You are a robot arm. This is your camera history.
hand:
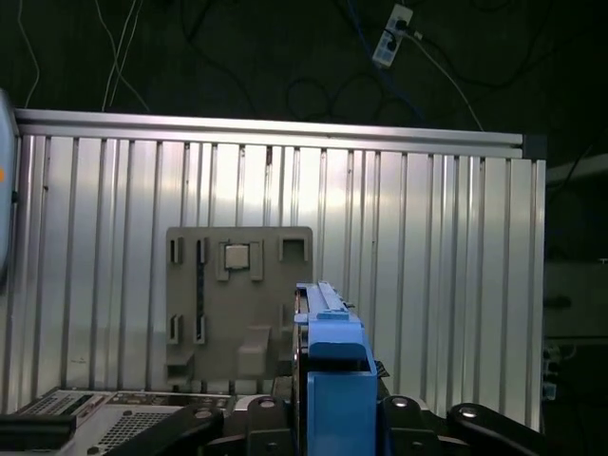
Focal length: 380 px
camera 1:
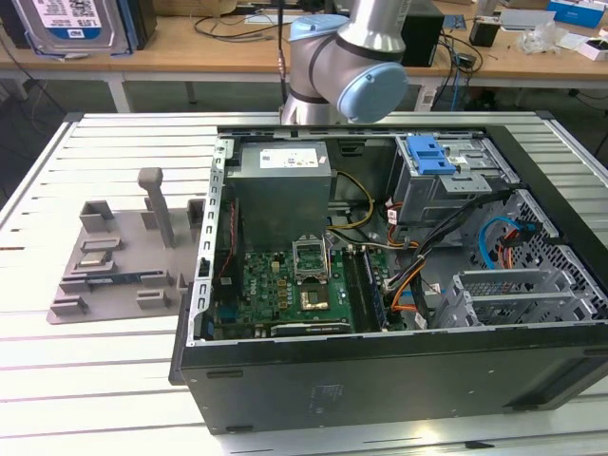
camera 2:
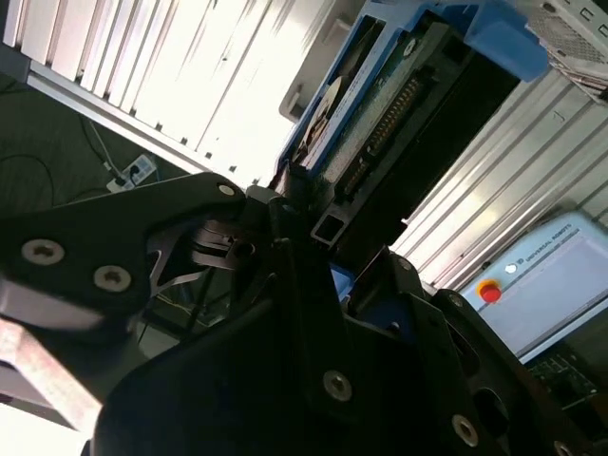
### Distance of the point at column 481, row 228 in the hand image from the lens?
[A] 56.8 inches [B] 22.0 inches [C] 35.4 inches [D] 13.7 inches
[B] 22.0 inches

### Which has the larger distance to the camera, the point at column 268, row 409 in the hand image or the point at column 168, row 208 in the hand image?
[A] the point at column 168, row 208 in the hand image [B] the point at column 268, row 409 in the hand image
[A] the point at column 168, row 208 in the hand image

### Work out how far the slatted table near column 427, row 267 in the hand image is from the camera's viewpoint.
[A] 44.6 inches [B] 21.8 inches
[B] 21.8 inches

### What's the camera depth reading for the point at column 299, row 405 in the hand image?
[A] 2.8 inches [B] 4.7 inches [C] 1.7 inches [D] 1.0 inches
[B] 4.7 inches

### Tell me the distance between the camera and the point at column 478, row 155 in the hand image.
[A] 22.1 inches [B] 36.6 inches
[A] 22.1 inches

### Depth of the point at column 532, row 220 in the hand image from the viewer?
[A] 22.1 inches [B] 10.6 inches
[A] 22.1 inches

